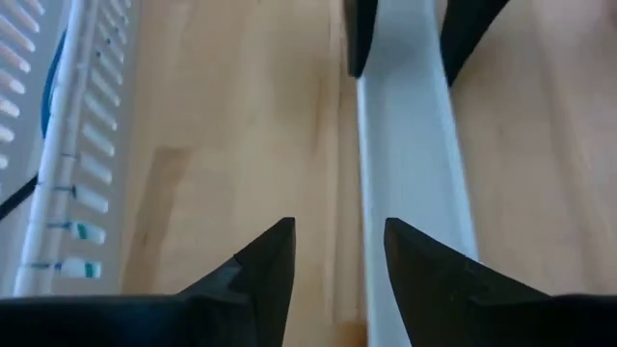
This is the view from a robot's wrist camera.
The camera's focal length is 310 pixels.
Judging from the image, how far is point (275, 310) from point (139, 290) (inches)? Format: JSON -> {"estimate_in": 4.8}
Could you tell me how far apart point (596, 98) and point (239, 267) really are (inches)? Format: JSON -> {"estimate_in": 10.5}
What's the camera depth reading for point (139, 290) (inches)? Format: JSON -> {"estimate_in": 6.3}
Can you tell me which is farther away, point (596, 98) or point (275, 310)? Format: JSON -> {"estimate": "point (596, 98)"}
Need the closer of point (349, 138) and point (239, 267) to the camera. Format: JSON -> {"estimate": "point (239, 267)"}
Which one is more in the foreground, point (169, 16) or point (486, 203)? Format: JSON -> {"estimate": "point (486, 203)"}
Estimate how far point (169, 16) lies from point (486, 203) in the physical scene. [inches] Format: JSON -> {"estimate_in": 9.7}
